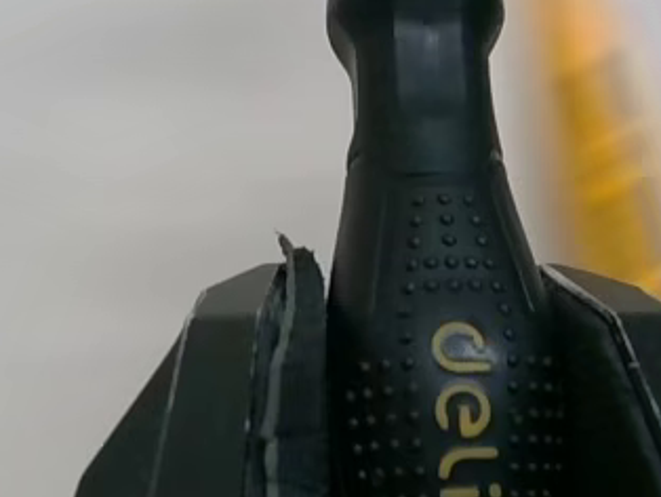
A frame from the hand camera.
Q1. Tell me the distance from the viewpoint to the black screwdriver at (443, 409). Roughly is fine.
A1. Roughly 72 millimeters from the viewpoint.

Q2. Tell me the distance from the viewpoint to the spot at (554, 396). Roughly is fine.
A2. Roughly 74 millimeters from the viewpoint.

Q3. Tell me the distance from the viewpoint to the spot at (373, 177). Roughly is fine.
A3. Roughly 89 millimeters from the viewpoint.

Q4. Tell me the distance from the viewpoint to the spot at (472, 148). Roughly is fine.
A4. Roughly 89 millimeters from the viewpoint.

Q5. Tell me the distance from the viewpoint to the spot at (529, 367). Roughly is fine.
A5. Roughly 74 millimeters from the viewpoint.

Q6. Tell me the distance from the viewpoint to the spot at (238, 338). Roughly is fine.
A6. Roughly 68 millimeters from the viewpoint.

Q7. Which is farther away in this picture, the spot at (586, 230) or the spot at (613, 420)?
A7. The more distant is the spot at (586, 230).

